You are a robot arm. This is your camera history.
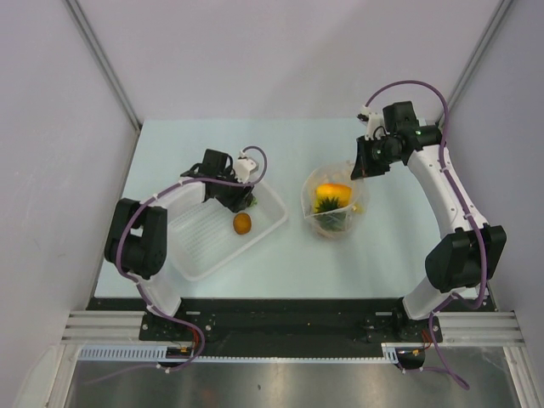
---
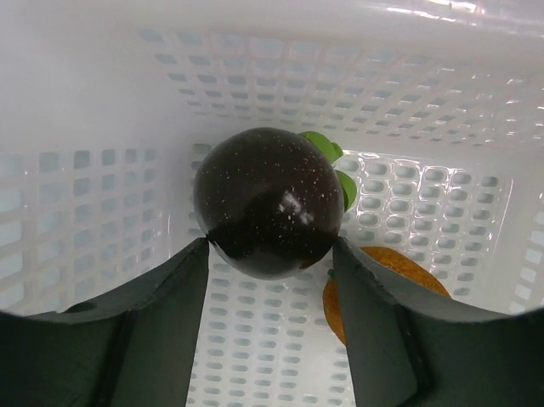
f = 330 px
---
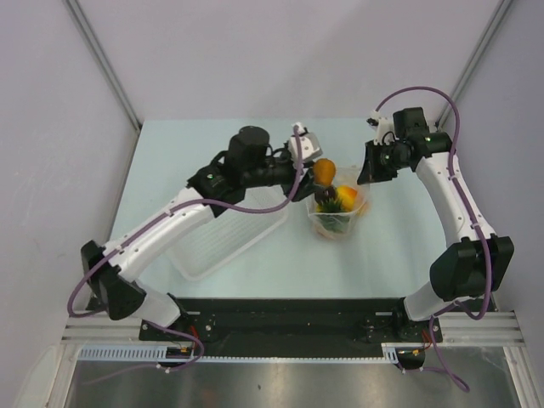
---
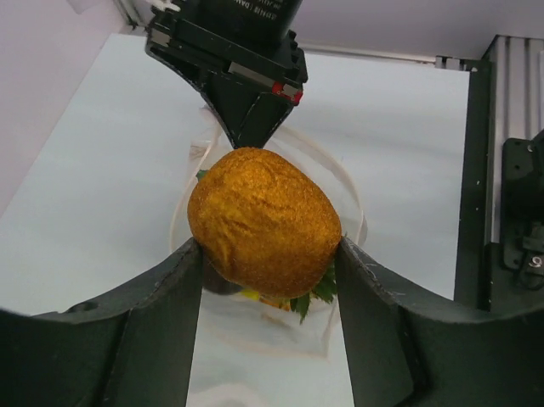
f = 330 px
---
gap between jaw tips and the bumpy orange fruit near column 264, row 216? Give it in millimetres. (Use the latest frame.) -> approx. 28 millimeters
